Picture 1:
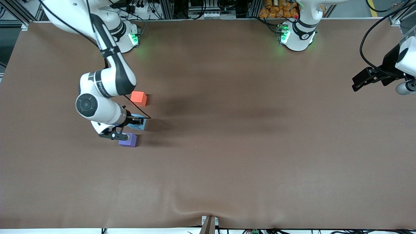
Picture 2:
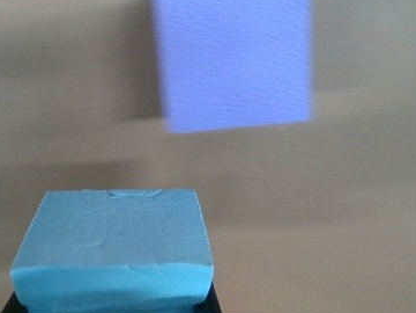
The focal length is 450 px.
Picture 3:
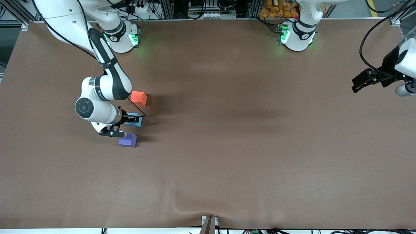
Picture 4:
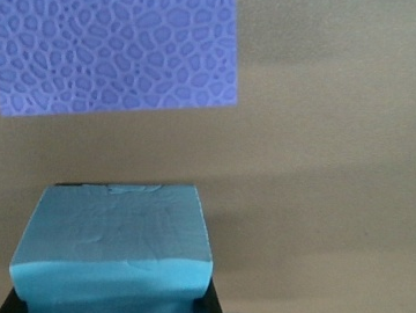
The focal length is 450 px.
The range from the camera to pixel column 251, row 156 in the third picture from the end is 10 inches.
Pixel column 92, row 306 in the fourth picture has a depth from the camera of 5 inches.
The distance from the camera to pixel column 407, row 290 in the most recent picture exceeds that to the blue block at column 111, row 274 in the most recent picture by 3 inches.
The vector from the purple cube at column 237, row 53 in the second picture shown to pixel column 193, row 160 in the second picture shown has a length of 4 inches.
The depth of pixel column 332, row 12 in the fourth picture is 6 inches.
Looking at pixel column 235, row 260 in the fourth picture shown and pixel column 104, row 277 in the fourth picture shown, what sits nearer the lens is pixel column 104, row 277 in the fourth picture shown.
